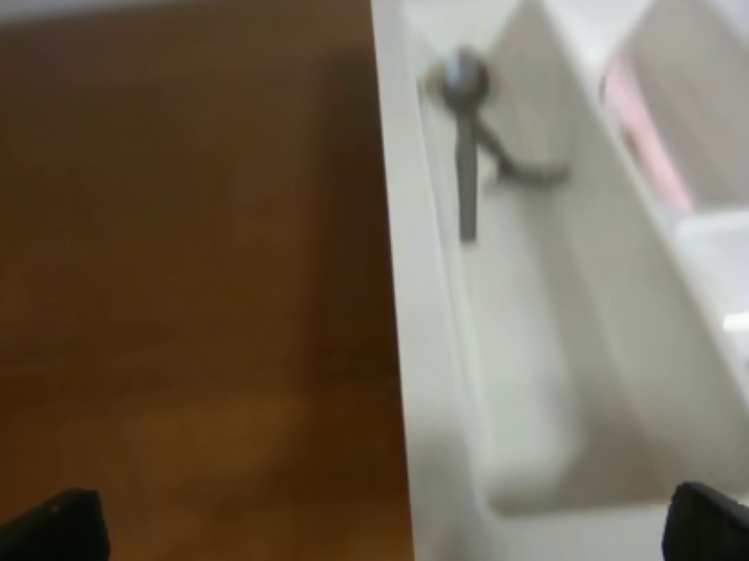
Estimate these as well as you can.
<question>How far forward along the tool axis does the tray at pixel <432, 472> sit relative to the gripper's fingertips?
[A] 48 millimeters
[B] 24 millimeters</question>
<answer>A</answer>
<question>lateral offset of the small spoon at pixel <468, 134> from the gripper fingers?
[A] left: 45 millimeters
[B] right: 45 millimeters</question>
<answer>B</answer>
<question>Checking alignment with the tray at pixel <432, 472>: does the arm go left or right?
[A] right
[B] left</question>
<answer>A</answer>
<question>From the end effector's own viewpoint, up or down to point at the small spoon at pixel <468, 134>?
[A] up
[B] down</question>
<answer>A</answer>
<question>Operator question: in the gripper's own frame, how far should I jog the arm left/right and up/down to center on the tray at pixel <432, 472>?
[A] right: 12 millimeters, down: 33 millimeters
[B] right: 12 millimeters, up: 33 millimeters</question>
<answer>A</answer>
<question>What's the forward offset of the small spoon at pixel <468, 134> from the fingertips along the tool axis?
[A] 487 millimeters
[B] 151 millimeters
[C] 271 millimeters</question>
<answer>C</answer>
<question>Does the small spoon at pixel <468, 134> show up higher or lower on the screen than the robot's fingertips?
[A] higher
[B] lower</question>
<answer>A</answer>
